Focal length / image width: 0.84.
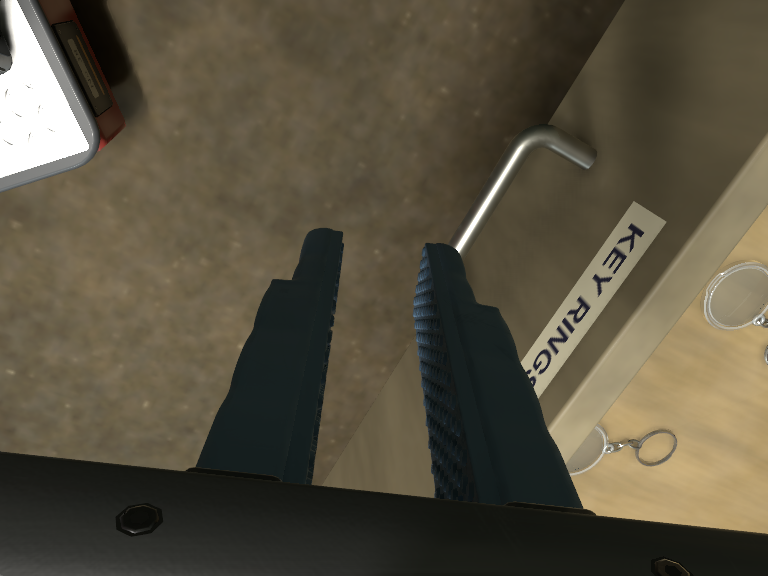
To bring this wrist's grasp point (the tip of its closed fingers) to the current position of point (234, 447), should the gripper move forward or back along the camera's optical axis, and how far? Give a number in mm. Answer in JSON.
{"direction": "back", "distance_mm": 110}

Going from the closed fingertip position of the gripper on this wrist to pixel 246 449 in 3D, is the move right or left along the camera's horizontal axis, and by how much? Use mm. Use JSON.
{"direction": "left", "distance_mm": 19}

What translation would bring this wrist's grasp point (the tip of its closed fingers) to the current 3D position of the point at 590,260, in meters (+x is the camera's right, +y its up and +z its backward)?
(0.091, 0.007, -0.073)

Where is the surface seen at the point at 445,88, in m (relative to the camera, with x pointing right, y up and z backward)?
(0.101, 0.328, -1.073)

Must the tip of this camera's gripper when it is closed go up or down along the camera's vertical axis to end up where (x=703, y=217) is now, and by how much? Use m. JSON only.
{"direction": "up", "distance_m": 0.020}

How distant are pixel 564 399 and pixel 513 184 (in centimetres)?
15.8

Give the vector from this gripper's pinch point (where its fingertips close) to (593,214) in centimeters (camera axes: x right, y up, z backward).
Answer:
(9.6, 2.8, -8.5)

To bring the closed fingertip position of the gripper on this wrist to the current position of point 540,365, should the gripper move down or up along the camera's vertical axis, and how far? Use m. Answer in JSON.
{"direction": "down", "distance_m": 0.039}

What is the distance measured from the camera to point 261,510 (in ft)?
0.239

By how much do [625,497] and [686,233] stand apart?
0.989 feet

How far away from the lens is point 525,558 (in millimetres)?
72

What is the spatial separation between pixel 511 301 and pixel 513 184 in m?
0.085

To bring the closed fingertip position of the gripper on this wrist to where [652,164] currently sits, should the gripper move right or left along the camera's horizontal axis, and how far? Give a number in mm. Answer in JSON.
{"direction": "right", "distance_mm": 112}

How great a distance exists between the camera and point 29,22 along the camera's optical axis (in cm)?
78.4

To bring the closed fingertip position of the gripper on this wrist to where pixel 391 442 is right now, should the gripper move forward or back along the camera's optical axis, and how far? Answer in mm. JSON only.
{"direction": "forward", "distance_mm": 178}

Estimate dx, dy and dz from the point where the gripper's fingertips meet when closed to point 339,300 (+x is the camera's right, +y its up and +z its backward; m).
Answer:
(-0.081, -0.028, -1.003)

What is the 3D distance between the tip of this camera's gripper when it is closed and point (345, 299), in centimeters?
100.6

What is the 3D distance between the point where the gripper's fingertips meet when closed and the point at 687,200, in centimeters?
12.2

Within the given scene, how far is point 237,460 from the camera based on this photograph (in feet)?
0.314

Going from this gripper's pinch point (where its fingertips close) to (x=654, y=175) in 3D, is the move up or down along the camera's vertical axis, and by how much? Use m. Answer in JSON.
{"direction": "up", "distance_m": 0.040}
